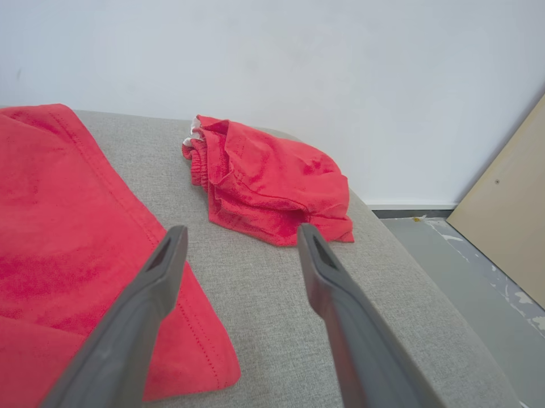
Operator: Where in the image do you see the leaning tan board, and how far from the camera (in inches)?
Robot: [540, 198], 31.6in
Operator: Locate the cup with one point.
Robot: I don't see the cup anywhere in the frame.
